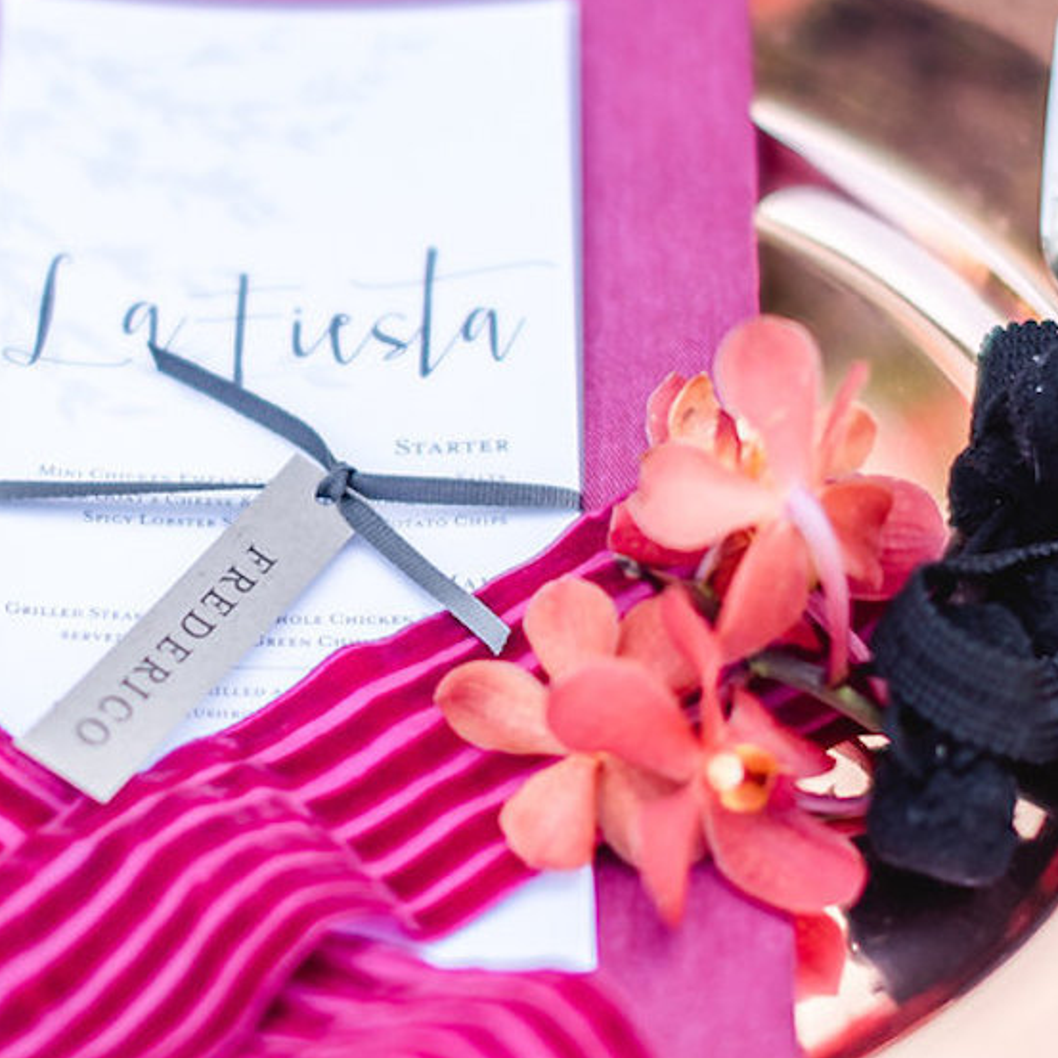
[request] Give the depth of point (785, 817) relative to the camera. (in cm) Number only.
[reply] 63.3
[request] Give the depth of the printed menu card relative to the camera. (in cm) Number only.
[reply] 73.0
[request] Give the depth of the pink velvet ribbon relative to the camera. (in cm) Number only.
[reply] 61.0
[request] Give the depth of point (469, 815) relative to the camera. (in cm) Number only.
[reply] 63.8
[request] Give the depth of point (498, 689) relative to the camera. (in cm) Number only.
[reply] 63.9
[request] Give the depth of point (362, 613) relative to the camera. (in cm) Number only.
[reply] 67.8
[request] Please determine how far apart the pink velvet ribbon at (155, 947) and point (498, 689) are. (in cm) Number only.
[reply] 6.7
